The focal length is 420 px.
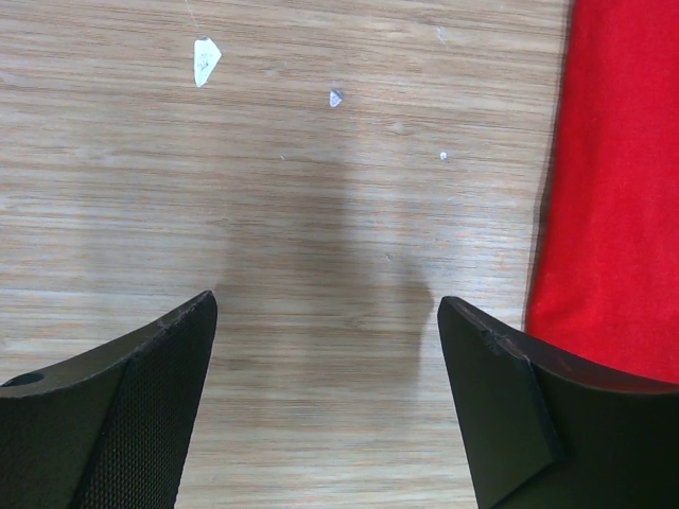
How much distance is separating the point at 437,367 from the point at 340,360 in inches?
1.53

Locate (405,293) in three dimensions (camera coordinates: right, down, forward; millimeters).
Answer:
(25, 14, 160)

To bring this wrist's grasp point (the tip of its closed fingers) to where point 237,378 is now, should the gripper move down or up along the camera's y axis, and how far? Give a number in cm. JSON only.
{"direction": "down", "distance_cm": 2.8}

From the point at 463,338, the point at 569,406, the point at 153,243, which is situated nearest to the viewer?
the point at 569,406

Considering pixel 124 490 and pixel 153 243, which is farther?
pixel 153 243

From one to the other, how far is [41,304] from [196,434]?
0.07m

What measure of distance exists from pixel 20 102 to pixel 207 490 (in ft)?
0.51

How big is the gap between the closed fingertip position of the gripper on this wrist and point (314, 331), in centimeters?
1.5

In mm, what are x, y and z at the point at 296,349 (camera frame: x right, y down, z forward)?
(-17, 35, 158)

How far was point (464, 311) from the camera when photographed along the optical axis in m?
0.13

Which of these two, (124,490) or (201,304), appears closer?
(124,490)

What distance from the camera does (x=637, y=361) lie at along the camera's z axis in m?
0.17

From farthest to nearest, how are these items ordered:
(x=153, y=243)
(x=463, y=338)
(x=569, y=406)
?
(x=153, y=243) > (x=463, y=338) > (x=569, y=406)

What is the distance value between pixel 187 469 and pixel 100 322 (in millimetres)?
65

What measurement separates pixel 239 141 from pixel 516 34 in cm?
11.0

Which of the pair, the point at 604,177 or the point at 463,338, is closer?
the point at 463,338

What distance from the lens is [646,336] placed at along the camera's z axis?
0.17 meters

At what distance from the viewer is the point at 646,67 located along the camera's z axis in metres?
0.16

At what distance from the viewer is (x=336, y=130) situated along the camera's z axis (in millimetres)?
151

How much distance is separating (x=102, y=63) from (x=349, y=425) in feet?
0.52

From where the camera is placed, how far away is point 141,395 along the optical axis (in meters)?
0.09

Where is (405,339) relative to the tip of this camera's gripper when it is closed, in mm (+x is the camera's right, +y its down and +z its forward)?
(29, 14, 13)

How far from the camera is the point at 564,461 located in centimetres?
7.2

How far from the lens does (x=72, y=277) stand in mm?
147

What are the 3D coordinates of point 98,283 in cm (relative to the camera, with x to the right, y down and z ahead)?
(-8.7, 1.0, 14.9)

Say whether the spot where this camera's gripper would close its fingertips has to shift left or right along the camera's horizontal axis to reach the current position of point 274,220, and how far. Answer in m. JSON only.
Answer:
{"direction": "left", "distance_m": 0.021}

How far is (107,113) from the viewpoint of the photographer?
0.469 ft
